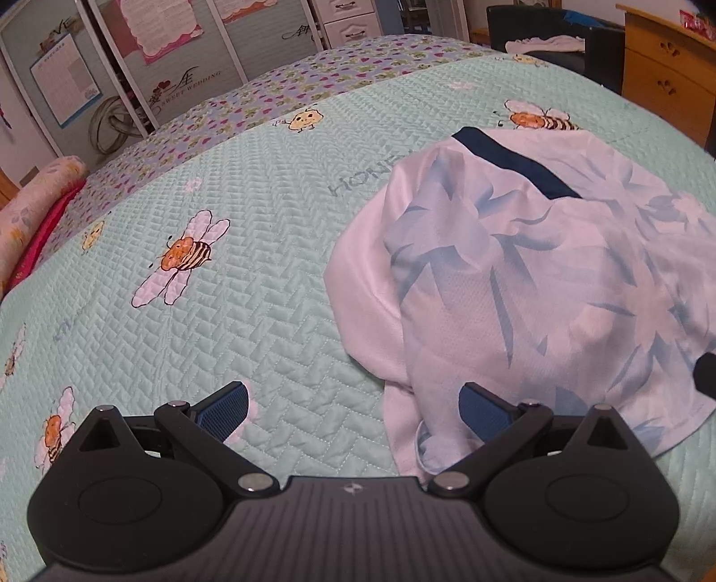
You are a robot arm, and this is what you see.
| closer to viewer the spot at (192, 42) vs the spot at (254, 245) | spot at (254, 245) |
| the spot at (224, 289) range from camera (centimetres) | 35.0 |
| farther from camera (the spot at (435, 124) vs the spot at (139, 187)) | spot at (139, 187) |
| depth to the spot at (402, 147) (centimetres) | 43.4 |
